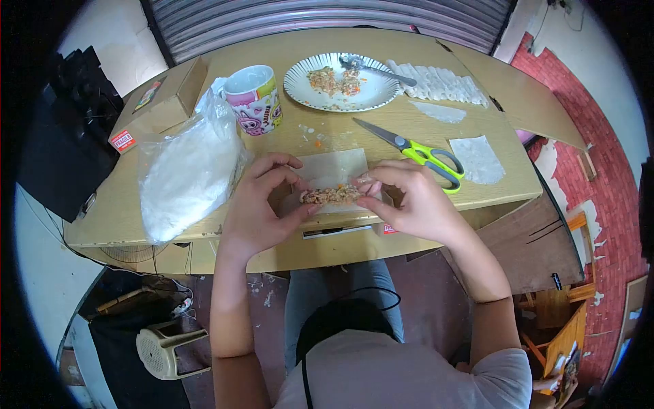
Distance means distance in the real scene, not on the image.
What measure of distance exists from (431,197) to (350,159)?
0.14 meters

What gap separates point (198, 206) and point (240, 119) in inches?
5.87

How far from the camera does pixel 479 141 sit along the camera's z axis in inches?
13.06

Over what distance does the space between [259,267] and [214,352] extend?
0.46 meters

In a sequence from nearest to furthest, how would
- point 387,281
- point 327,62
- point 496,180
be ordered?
point 496,180 < point 327,62 < point 387,281

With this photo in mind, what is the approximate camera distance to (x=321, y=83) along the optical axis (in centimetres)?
35.2

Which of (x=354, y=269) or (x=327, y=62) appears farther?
(x=354, y=269)

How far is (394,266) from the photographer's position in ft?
3.76

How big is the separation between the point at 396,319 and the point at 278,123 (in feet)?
1.96

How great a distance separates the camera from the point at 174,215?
241mm

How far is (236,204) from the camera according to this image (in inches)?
8.65

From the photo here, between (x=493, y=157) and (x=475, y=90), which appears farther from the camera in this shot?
(x=475, y=90)

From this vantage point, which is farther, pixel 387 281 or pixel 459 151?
pixel 387 281

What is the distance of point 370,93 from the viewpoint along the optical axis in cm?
36.4

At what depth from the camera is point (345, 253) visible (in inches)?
28.41

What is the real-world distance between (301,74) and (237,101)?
17.8 centimetres

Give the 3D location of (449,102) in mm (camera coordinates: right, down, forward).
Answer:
(252, -236, 369)

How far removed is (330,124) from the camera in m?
0.33

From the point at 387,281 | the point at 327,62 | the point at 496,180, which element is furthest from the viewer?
the point at 387,281

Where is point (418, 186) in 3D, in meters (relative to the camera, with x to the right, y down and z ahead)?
(0.085, -0.024, 0.204)

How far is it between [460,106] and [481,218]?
34.6cm

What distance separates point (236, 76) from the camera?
259 mm

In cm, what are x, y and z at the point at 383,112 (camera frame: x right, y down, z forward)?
(8.7, -17.9, 34.8)
